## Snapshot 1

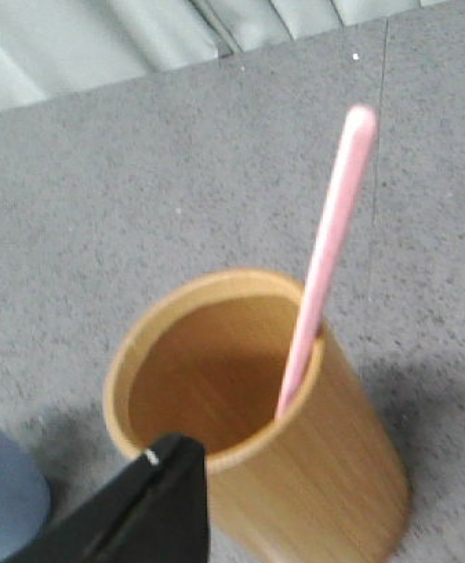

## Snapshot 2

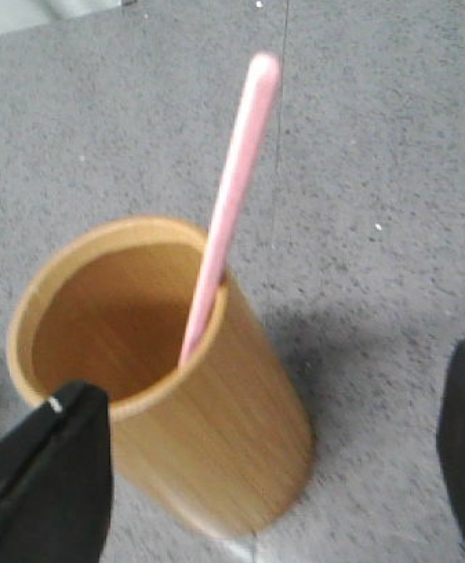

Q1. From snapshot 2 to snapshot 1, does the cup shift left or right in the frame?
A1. right

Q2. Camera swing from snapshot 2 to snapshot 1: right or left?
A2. left

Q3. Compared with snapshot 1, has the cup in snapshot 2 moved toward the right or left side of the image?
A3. left

